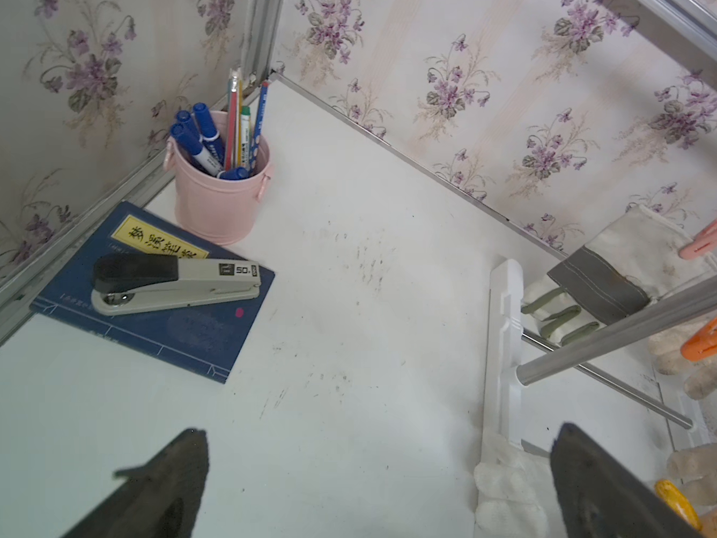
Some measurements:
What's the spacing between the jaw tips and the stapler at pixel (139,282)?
317 mm
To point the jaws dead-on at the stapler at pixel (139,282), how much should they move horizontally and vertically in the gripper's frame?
left 218 mm; down 91 mm
